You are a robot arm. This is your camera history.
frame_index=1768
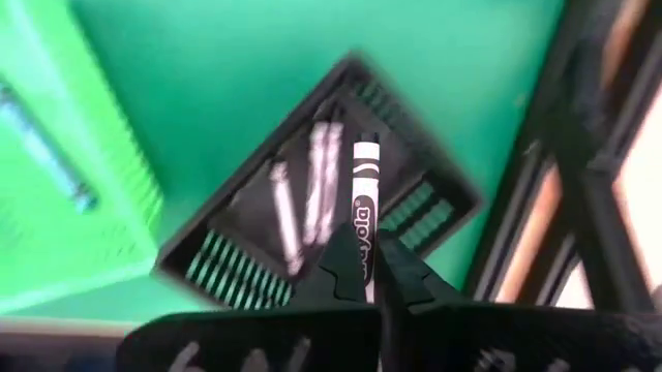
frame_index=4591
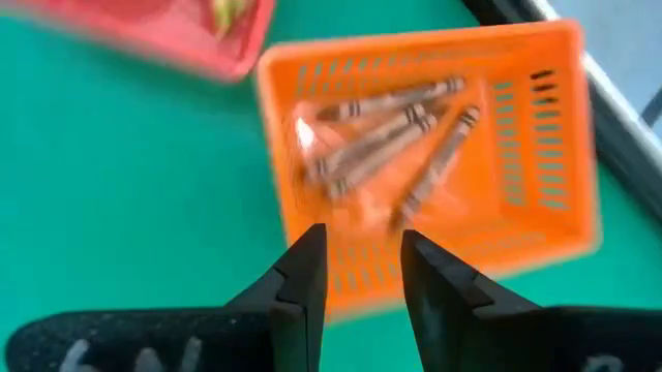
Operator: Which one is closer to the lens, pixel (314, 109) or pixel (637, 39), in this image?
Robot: The closer one is pixel (314, 109).
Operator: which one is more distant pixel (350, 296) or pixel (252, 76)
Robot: It would be pixel (252, 76).
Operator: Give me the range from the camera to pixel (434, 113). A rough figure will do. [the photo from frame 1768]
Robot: Somewhere near 214 millimeters.
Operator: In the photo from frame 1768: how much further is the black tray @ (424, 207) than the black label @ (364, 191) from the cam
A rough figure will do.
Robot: About 111 millimeters further away.
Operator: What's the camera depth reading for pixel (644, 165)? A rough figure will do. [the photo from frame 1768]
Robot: Estimated at 230 millimeters.
